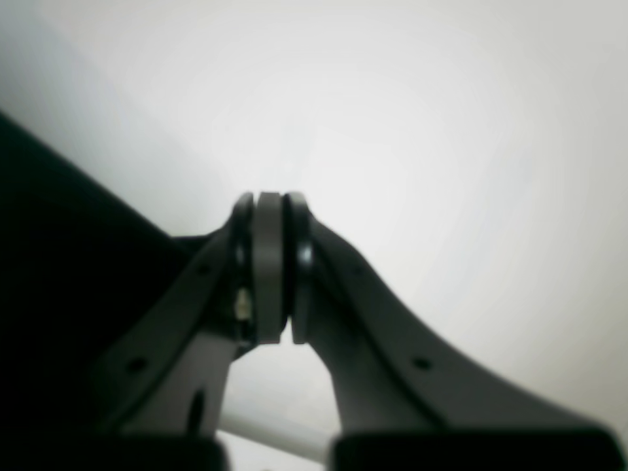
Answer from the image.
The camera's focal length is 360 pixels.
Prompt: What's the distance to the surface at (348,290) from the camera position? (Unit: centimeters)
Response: 7.8cm.

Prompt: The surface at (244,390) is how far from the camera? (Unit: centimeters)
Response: 65.5cm.

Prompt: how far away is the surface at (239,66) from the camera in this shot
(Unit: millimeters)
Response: 465mm.

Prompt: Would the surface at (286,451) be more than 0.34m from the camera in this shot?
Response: Yes.

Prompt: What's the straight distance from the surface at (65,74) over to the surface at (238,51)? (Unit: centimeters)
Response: 22.7cm.

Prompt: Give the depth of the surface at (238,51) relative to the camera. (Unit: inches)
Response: 18.2in.

